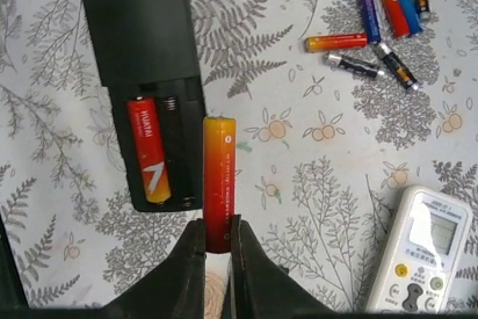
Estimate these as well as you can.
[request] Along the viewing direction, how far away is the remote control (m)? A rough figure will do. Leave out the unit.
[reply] 0.16
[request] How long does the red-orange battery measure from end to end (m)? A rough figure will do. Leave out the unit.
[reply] 0.04
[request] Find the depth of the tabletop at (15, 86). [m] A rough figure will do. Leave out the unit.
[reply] 0.31
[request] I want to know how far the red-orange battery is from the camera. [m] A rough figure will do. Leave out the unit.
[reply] 0.14
